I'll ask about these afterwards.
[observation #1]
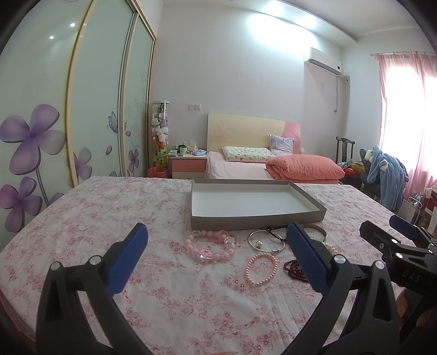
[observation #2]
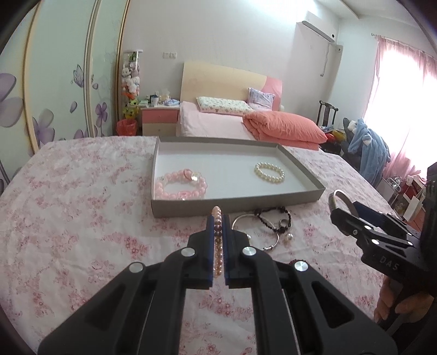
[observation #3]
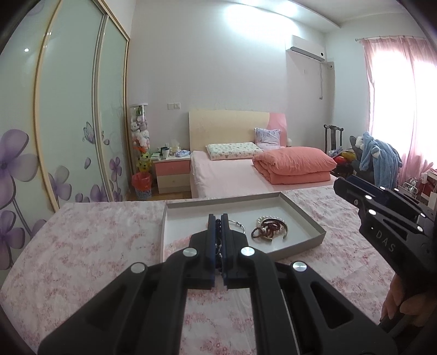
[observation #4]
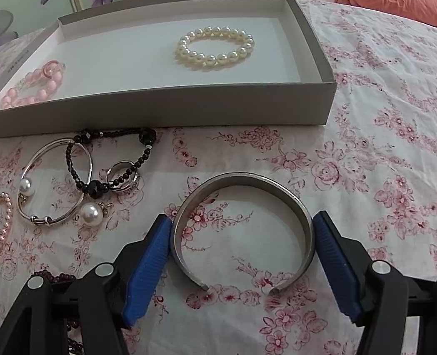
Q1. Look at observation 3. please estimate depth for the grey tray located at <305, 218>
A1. Approximately 36 centimetres.

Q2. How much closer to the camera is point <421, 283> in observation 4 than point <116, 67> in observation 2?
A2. 141 centimetres.

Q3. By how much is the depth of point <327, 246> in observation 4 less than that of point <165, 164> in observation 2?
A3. 23 centimetres.

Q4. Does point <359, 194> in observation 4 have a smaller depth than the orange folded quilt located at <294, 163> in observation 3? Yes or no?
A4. Yes.

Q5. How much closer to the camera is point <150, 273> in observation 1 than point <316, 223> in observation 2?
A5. 5 centimetres.

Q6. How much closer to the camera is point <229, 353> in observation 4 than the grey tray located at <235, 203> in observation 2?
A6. 15 centimetres.

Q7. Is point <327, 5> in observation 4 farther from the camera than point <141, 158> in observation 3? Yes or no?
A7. No.

